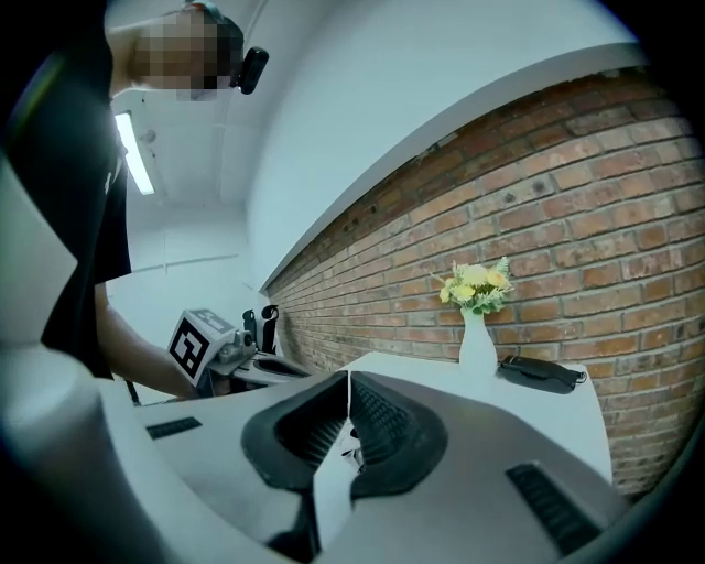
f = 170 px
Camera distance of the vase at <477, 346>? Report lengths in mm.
347 millimetres
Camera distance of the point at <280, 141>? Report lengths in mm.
999 millimetres
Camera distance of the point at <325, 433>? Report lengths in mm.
76 millimetres
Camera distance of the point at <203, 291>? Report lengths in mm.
2036 millimetres
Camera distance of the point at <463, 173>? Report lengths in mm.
375 millimetres
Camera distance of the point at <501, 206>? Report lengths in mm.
321 millimetres
